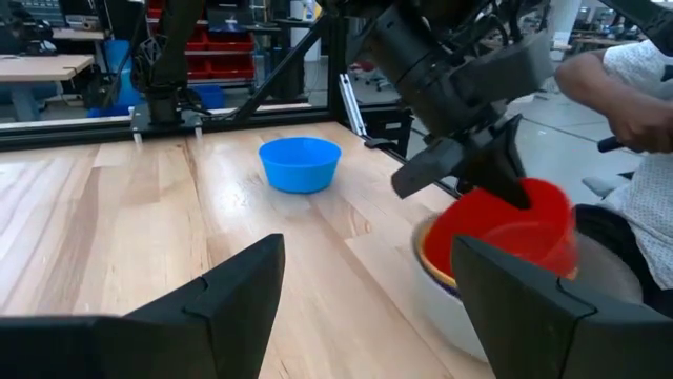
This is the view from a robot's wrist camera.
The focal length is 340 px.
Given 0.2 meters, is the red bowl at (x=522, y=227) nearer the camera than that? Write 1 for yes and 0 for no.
0

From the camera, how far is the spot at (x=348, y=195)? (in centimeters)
It's roughly 48.4 centimeters from the lens.

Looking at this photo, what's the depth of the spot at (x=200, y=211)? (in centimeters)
Approximately 42.4 centimeters.

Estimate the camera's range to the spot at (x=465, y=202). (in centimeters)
Estimated at 31.3 centimeters.

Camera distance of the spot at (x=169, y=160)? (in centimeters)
55.9 centimeters or so.

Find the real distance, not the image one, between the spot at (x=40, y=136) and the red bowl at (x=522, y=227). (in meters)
About 0.748 meters, straight-line.

